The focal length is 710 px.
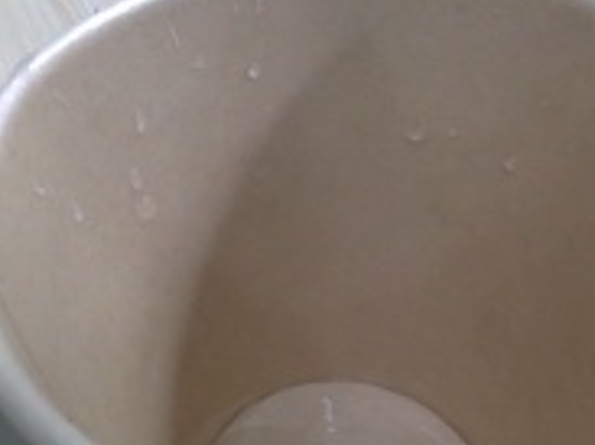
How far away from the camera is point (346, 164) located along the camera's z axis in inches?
4.63

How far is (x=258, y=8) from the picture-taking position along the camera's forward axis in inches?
3.77

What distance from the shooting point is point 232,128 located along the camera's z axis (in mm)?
105

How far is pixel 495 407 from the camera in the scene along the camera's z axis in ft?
0.42

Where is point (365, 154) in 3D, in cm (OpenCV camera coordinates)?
(1.1, -1.1, 11.6)

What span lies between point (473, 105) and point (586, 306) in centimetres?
3.2

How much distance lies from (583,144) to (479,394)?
5.7cm

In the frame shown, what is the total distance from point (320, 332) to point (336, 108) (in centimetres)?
5.5

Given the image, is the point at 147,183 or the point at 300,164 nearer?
the point at 147,183

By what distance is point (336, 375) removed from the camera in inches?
6.09

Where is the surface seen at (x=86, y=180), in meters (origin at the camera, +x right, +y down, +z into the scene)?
(-0.026, -0.005, 0.086)

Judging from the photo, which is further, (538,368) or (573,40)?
(538,368)

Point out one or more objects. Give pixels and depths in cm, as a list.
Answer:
- cup (398,251): 12.9 cm

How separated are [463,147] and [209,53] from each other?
0.133 ft

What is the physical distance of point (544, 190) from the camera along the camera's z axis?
0.10m

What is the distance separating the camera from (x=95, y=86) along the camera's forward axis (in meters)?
0.09

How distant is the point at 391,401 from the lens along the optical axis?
0.494 ft

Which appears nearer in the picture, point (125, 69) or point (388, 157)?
point (125, 69)
